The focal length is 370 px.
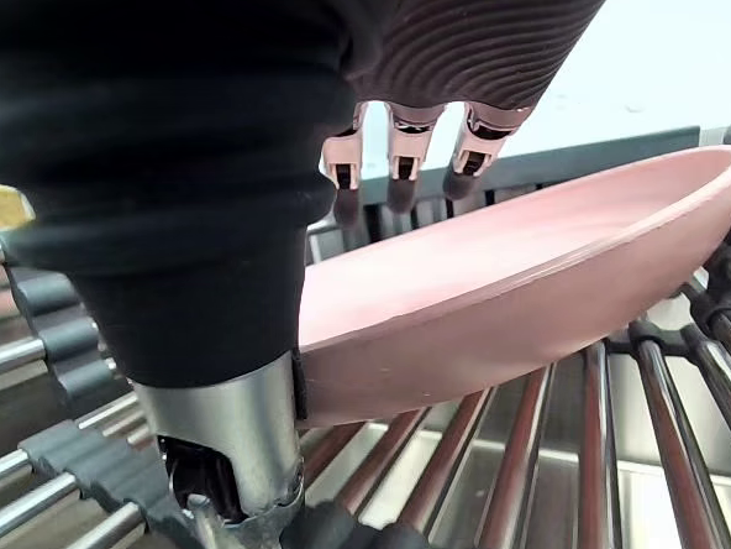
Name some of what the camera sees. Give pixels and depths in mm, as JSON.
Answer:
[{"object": "pink dish", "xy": [534, 268], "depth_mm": 80}]

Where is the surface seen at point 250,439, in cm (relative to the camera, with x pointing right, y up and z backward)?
(-2.1, -3.0, -6.5)

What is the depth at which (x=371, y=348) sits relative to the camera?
0.08 metres

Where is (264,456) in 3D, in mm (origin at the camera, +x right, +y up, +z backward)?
(-19, -34, -67)

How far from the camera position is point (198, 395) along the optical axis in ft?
0.20

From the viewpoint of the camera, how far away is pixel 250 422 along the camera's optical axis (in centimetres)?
6.5

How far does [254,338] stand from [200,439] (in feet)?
0.07

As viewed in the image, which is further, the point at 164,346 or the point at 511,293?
the point at 511,293

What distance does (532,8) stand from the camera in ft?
0.23

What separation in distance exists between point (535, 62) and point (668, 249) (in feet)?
0.17

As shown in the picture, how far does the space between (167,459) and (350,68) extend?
75 mm

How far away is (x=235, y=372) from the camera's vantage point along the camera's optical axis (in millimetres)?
61

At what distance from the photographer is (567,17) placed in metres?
0.08

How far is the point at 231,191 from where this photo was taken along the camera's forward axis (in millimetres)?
49

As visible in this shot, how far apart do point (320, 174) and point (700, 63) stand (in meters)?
0.37

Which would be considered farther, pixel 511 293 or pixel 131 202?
pixel 511 293

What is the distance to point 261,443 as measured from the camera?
6.6 centimetres

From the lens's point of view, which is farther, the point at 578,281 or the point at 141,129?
the point at 578,281
